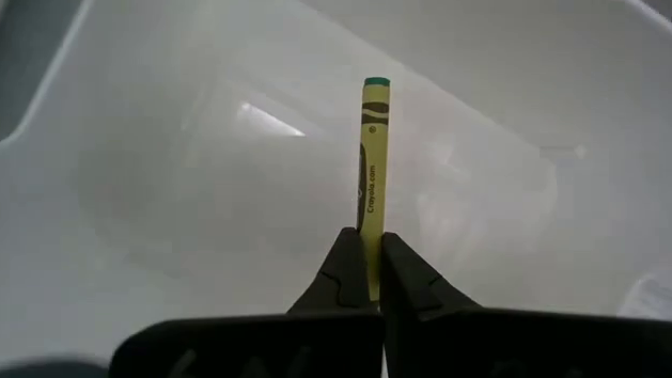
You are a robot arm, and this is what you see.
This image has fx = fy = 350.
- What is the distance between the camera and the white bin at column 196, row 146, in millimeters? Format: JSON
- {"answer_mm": 145}
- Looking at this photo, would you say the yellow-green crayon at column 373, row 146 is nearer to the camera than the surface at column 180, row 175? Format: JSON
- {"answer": true}
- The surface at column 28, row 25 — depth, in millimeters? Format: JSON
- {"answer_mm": 132}
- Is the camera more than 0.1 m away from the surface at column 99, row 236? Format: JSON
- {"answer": true}
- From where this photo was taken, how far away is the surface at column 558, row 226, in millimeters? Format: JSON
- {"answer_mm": 164}
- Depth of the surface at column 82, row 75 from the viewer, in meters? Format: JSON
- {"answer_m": 0.141}
